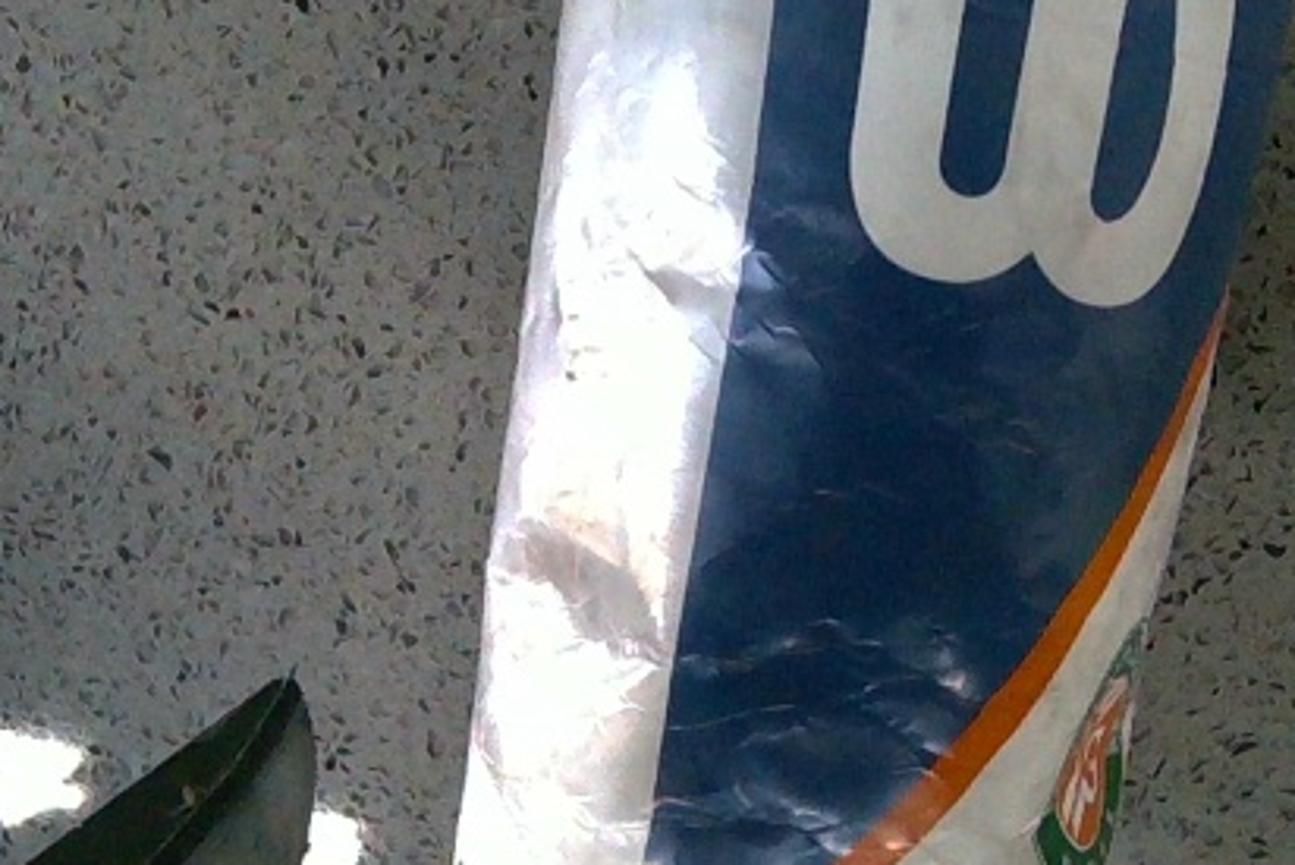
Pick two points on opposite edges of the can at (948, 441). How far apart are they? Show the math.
Actual span ≈ 6.1 cm
Edges: (517, 389), (1185, 470)
Span in the image = sqrt((1185 - 517)^2 + (470 - 389)^2) = 673 px
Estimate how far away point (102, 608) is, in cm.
19.9
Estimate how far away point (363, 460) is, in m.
0.187
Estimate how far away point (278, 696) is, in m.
0.097
